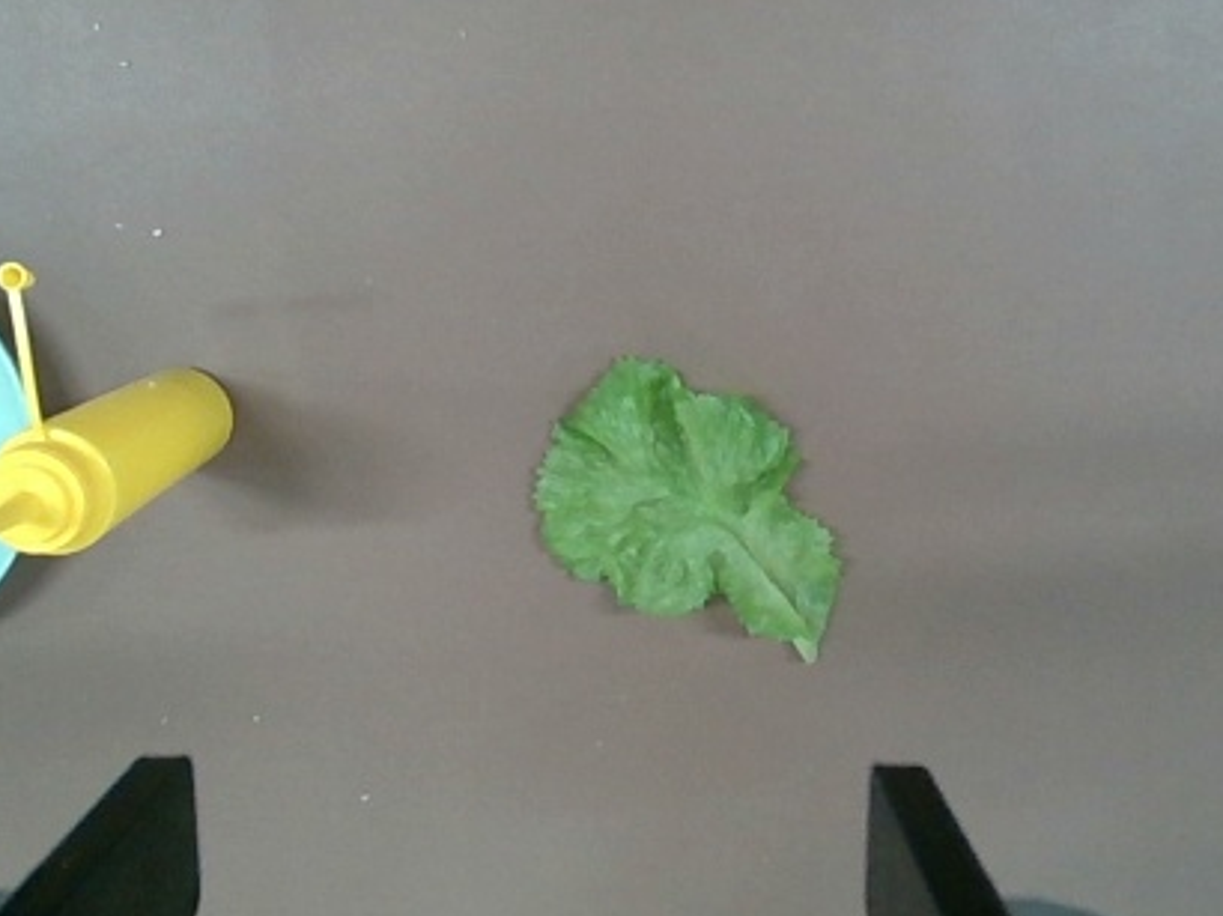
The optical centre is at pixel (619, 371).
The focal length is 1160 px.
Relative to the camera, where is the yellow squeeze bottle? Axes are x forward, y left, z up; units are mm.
(406, 189, -35)

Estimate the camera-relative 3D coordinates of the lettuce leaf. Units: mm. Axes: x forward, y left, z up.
(543, -20, -61)

